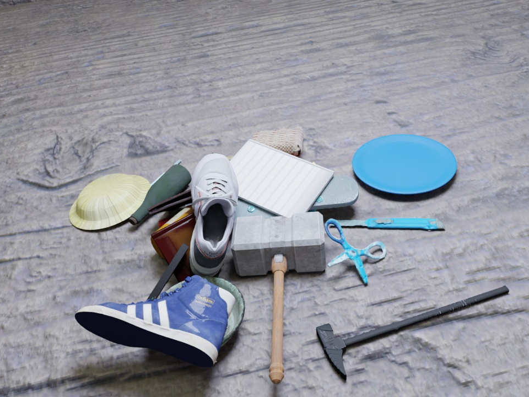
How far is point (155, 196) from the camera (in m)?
1.06
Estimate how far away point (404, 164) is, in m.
1.10
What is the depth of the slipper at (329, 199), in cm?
101.8
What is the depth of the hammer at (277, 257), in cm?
82.7
